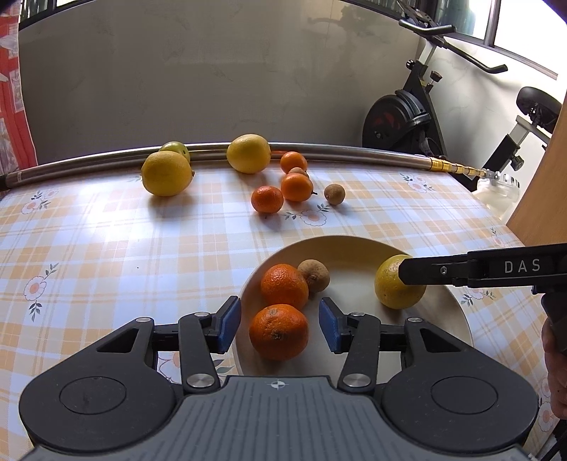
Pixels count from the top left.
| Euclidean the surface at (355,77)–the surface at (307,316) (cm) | 146.5 |
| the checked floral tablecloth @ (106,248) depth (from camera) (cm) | 23.2 |
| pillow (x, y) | Not visible. |
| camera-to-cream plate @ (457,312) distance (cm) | 19.2 |
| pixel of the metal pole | (354,153) |
